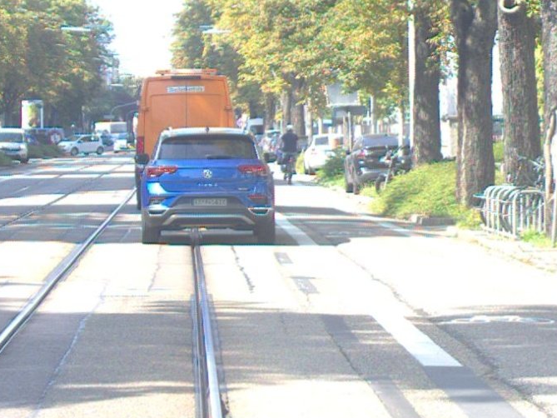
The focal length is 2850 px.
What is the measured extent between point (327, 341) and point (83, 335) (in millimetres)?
1890

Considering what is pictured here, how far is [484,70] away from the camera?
4942 centimetres

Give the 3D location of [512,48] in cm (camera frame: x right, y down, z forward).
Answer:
(404, -274, 4935)

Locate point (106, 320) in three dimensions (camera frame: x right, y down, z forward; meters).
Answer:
(-1.32, 0.85, 21.89)

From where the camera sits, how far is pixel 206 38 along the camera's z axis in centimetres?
5398

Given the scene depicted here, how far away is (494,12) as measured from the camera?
163ft

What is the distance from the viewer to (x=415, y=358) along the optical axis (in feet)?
61.1

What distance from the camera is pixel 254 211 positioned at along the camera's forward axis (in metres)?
36.7

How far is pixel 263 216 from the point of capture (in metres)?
36.9

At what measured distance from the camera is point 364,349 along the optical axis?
19162 mm

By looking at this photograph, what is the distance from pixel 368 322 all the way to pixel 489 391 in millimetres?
5420

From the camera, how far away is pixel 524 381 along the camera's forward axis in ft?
56.3

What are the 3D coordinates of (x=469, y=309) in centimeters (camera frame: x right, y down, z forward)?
(159, 83, 2381)

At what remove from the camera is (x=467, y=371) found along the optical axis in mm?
17656
